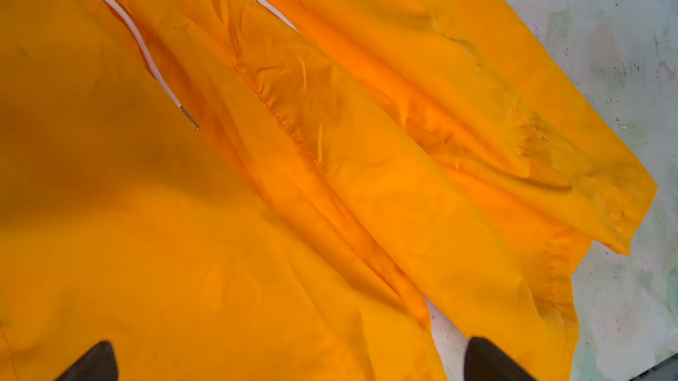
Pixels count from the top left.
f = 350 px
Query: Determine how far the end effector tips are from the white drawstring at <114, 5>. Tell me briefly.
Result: The white drawstring at <114, 5> is located 0.245 m from the end effector's fingertips.
